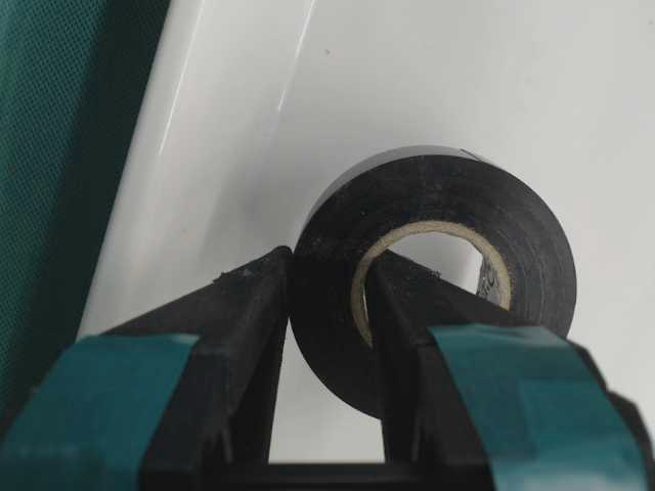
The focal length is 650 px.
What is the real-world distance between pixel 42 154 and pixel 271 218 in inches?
3.03

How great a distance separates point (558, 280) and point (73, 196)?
151mm

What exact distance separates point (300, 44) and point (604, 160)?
0.309 feet

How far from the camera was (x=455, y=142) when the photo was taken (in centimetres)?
19.0

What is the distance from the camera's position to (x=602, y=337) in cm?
10.1

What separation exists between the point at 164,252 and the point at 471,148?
0.092m

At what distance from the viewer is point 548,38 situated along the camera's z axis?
0.606 ft

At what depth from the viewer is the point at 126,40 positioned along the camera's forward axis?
20.1 cm

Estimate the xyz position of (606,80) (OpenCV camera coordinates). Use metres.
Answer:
(0.082, -0.046, 0.184)

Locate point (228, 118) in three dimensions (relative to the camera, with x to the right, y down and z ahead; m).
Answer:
(-0.025, -0.033, 0.178)

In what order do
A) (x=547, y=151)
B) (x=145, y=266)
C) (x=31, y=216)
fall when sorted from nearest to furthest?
(x=145, y=266)
(x=547, y=151)
(x=31, y=216)

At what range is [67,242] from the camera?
0.693 feet

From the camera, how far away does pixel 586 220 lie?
0.621ft

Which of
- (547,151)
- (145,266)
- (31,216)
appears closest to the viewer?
(145,266)

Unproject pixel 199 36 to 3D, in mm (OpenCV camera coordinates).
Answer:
(-29, -50, 160)

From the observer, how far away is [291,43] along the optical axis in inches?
7.43

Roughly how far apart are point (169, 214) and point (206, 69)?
38mm

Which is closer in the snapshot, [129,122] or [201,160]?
[201,160]

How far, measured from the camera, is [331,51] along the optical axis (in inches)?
7.52

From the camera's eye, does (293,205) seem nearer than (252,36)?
No

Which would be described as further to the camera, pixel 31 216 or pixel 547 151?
pixel 31 216

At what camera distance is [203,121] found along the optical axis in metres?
0.170

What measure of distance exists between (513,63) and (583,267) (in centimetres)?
6.3
